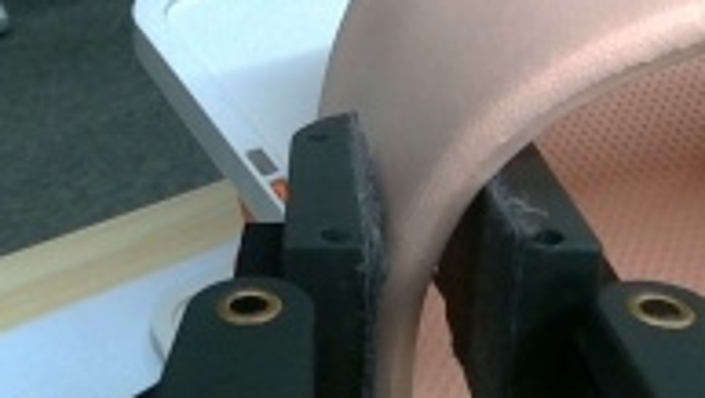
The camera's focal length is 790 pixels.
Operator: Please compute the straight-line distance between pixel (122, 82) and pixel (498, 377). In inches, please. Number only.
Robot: 60.0
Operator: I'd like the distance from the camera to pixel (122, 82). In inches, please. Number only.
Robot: 59.5
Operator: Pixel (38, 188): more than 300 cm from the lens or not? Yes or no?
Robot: No
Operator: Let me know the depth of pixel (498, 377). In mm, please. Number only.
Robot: 78
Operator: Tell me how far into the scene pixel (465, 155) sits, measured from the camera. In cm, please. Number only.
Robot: 8.3
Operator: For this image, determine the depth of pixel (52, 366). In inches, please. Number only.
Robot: 13.5
